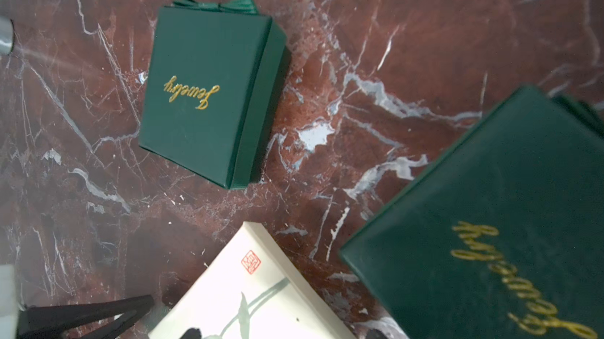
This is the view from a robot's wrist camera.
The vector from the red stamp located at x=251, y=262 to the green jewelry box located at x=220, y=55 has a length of 11cm.
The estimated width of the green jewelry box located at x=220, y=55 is 9cm.
